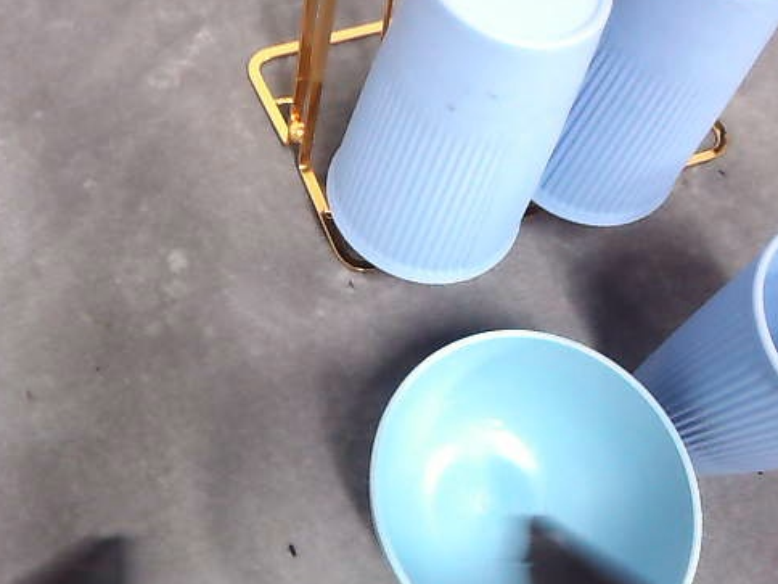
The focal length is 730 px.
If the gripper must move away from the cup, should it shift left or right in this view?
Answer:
left
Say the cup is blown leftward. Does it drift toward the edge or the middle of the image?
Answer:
the middle
